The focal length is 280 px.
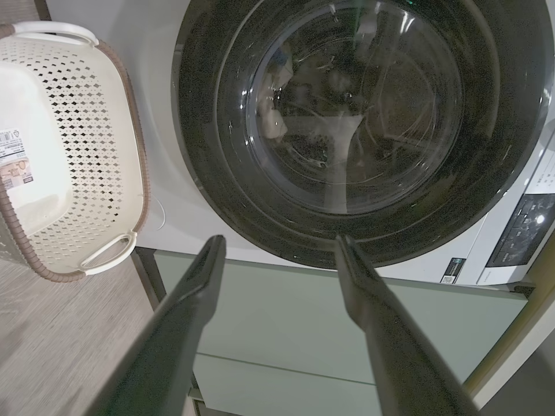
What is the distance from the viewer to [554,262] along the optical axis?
17.13 inches

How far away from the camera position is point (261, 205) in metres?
0.464

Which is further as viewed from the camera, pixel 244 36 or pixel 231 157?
pixel 231 157

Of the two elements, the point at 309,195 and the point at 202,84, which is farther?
the point at 309,195

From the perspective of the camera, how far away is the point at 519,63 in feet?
0.919

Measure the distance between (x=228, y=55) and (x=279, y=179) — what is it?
0.199 meters

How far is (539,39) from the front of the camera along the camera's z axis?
0.843ft

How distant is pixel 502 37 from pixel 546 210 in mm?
288

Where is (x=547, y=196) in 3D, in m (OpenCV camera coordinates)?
(0.404, -0.017, 0.403)

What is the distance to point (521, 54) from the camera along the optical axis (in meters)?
0.275

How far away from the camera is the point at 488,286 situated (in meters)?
0.507

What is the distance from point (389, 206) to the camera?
0.433 m

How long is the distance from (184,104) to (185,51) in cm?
6.5

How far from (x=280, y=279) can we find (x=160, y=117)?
1.342ft

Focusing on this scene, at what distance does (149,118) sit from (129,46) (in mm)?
108

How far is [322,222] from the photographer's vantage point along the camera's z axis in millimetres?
465

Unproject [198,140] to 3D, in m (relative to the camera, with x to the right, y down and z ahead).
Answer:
(-0.114, -0.096, 0.402)

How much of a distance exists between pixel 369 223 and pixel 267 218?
163 mm

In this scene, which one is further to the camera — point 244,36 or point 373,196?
point 373,196

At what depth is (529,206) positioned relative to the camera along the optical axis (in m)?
0.415

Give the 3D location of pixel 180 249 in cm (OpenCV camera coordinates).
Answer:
(-22.0, 9.5, 64.5)

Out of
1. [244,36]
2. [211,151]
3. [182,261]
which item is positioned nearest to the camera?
[244,36]

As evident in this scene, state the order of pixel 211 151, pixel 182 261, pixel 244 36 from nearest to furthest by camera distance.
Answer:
1. pixel 244 36
2. pixel 211 151
3. pixel 182 261
